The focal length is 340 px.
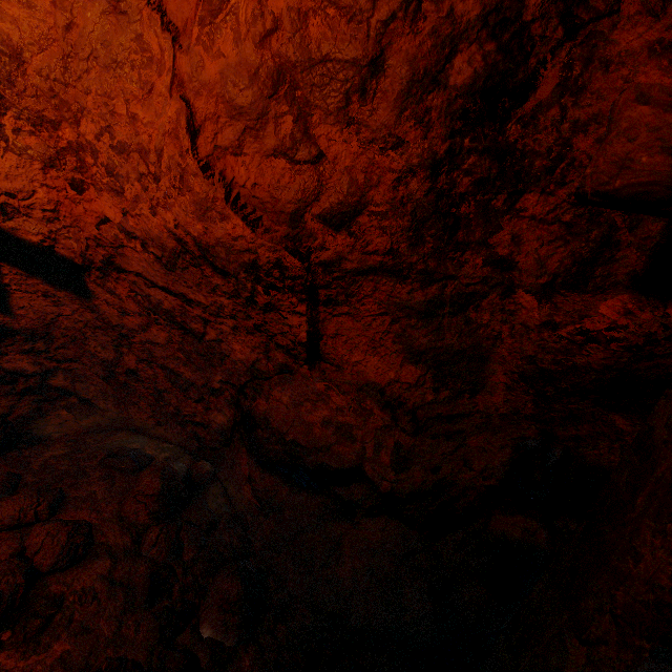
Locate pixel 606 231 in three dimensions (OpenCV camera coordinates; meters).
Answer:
(0.93, -0.36, 1.16)

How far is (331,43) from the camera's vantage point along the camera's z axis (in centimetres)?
121

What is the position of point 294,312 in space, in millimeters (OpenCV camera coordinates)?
(-204, -116, 1654)

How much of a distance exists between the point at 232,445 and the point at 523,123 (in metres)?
2.22

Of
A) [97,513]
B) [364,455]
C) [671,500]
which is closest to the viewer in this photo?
[671,500]

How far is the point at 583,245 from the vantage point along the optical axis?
47.1 inches

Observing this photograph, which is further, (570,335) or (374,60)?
(570,335)

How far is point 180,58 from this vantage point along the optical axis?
140cm

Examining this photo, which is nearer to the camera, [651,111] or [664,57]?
[651,111]

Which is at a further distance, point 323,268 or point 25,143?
point 25,143

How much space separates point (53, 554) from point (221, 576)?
0.81m

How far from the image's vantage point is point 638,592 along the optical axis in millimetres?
945

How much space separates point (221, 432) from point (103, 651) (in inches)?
43.8

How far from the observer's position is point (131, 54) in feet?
5.01

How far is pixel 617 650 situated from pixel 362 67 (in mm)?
2055

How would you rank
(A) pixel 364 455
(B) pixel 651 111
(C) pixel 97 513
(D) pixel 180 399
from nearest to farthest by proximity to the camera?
(B) pixel 651 111
(A) pixel 364 455
(C) pixel 97 513
(D) pixel 180 399

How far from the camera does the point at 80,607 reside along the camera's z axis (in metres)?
1.58

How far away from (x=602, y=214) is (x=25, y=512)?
9.88 feet

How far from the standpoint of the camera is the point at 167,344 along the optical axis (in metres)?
2.19

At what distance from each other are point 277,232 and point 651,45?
135 centimetres

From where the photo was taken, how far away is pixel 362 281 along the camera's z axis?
1.48m

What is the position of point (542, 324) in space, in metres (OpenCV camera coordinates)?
(0.81, -0.04, 1.32)

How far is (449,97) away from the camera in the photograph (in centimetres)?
118
